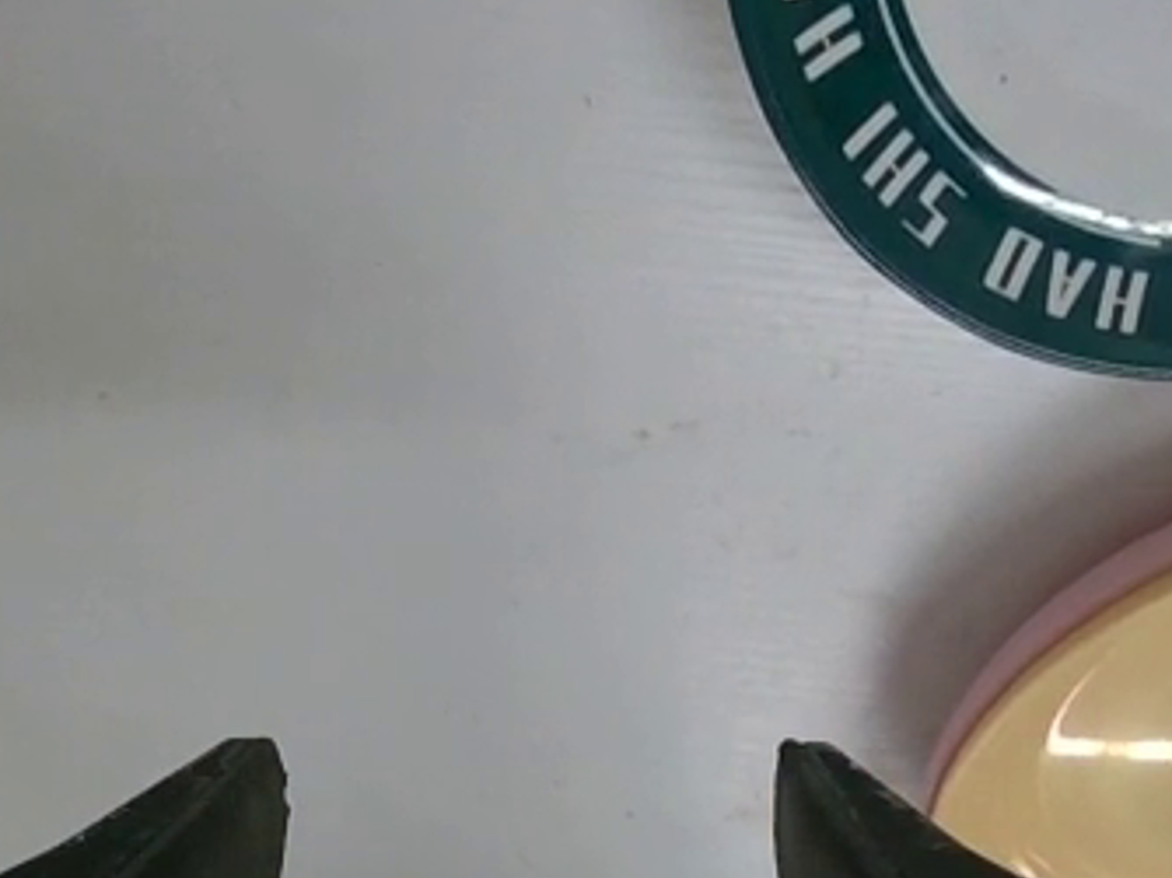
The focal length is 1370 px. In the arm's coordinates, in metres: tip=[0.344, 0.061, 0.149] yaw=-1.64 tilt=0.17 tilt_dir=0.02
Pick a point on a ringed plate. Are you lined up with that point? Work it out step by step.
Ringed plate: at (988, 218)
Spot straight below the gripper: (550, 224)
Error right in the picture ≈ 0.075 m
Error up in the picture ≈ 0.009 m
Picture right, in the arm's axes = (cos(yaw), sin(yaw)) = (cos(-1.64), sin(-1.64)) = (-0.069, -0.998)
Picture up, in the arm's axes = (-sin(yaw), cos(yaw)) = (0.998, -0.069)
Move = error right × picture right + error up × picture up = 0.075 × (-0.069, -0.998) + 0.009 × (0.998, -0.069) = (0.004, -0.075) m
Goal = tip + move = (0.344, 0.061) + (0.004, -0.075) = (0.348, -0.014) m
Distance to move = √(0.004² + (-0.075)²) = 0.075 m
Lined up (within 0.02 m)? 0.075 ≥ 0.02, so no
